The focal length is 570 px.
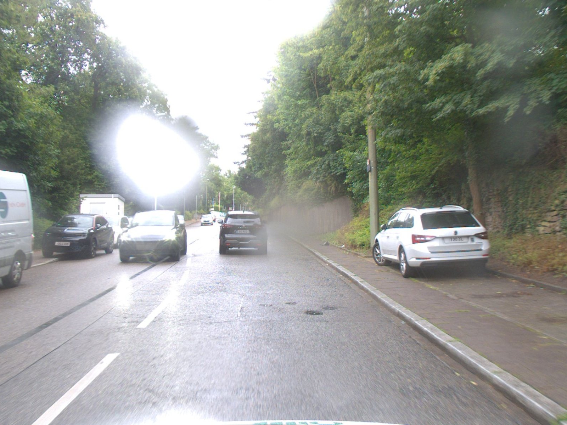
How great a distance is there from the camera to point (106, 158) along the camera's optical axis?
5365 centimetres

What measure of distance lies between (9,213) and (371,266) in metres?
8.94

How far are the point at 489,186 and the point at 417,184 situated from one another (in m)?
4.35

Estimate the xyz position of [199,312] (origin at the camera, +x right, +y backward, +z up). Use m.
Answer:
(-1.30, -8.87, -1.49)

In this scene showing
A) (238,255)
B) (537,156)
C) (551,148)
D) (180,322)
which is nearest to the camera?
(180,322)

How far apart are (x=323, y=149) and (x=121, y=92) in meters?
24.5

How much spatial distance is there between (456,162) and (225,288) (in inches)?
402

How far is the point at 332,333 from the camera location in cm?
757

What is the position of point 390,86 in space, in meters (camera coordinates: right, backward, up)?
(2.60, -14.00, 2.93)

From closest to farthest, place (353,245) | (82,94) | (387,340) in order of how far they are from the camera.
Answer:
(387,340)
(353,245)
(82,94)

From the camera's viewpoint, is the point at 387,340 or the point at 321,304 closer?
the point at 387,340

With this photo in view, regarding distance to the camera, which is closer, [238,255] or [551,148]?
[551,148]

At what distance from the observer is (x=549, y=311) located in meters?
8.14

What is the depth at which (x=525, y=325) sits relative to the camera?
290 inches

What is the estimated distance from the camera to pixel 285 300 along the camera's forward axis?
1025cm

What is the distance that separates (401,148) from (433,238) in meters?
10.0

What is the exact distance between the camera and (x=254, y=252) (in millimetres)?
20811

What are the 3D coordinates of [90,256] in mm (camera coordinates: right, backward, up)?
(-6838, -20134, -1482)

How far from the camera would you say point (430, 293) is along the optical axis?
10.5 meters

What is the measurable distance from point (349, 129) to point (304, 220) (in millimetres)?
11238

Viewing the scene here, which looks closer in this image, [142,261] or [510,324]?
[510,324]

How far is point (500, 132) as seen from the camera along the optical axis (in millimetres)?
15931

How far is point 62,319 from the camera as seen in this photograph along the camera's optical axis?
834 centimetres
